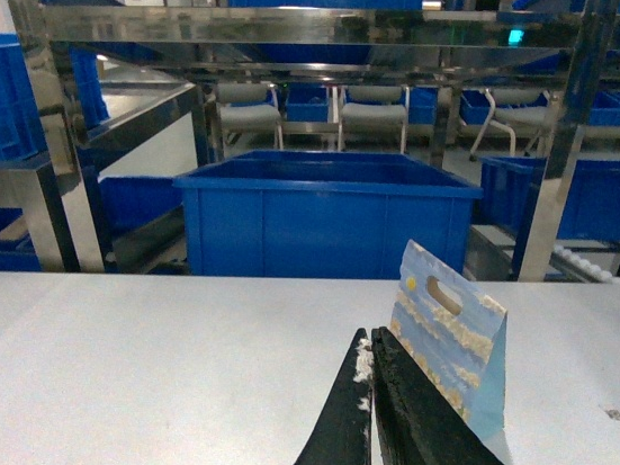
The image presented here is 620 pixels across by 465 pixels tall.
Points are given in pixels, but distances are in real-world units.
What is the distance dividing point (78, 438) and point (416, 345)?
32.3 cm

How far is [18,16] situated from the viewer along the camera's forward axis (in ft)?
1.811

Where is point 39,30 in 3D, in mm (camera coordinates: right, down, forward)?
(-322, -241, 556)

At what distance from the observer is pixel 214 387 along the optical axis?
472mm

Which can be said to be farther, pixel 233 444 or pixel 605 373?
pixel 605 373

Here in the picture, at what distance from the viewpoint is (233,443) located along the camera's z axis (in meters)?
0.409

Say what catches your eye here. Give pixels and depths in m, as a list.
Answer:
- conveyor [585, 261]: 0.882 m

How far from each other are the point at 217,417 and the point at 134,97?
94.3cm

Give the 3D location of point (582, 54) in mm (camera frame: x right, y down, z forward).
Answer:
(315, -207, 511)

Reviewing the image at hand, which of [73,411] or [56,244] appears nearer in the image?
[73,411]

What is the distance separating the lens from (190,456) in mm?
397

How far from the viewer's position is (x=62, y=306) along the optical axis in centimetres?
60.5

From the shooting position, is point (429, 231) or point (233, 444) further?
point (429, 231)

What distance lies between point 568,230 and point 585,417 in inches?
28.82

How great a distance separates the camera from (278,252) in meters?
0.724

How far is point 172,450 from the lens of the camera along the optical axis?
40.2cm

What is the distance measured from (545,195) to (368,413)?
60.8 centimetres

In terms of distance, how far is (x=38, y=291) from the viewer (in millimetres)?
637
